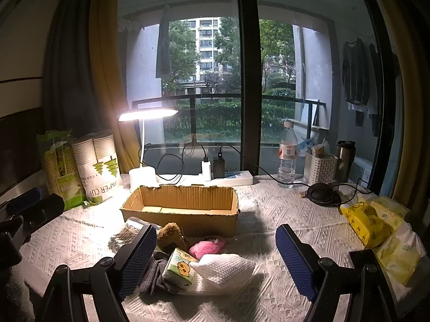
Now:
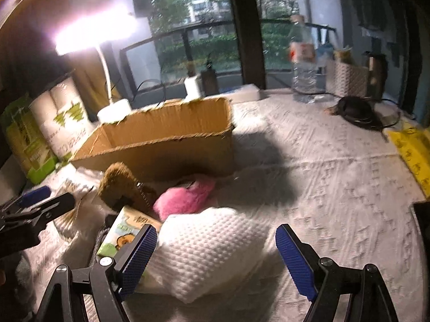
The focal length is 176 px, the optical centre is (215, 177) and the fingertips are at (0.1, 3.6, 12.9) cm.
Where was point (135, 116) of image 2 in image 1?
[168, 187]
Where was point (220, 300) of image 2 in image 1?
[230, 298]
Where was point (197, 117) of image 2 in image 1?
[212, 198]
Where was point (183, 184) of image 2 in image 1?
[208, 239]
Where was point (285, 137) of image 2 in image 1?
[267, 216]
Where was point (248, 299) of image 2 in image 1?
[244, 297]
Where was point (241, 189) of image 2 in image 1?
[239, 245]
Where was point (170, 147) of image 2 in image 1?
[203, 218]
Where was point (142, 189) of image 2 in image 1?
[183, 239]
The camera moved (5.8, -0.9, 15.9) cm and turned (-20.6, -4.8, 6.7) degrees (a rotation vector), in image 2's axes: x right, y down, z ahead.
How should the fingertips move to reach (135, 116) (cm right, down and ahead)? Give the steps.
Match in image 1: (168, 187)
Lens distortion: too large to triangulate
Depth by eye ≈ 29.0 cm
Right of the camera ≈ -15.0 cm
Down from the camera ≈ -11.5 cm
Offset = (right, down, depth) − fingertips = (-15.0, -11.5, 29.0) − (0.1, 3.6, 12.9) = (-15.1, -15.1, 16.1) cm
Between the fingers? no
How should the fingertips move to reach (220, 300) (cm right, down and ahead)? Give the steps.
Match in image 1: (230, 298)
Lens distortion: too large to triangulate
Depth by eye ≈ 12.1 cm
Right of the camera ≈ 0.4 cm
Down from the camera ≈ 10.4 cm
Offset = (right, down, depth) − fingertips = (0.4, 10.4, 12.1) − (0.1, 3.6, 12.9) = (0.3, 6.8, -0.8) cm
Between the fingers? no
